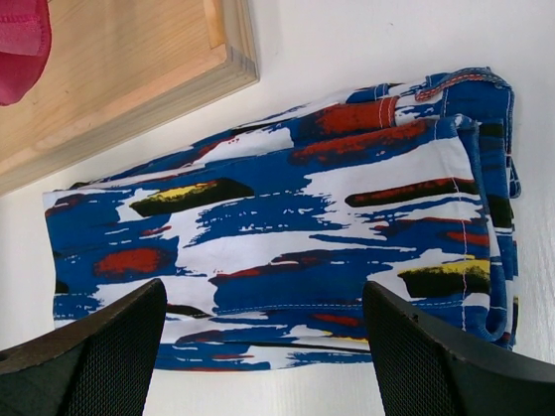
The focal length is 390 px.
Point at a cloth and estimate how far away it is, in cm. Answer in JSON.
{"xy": [264, 223], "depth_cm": 33.0}
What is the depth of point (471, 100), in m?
0.237
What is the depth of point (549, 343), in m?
0.255
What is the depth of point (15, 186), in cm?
54.6
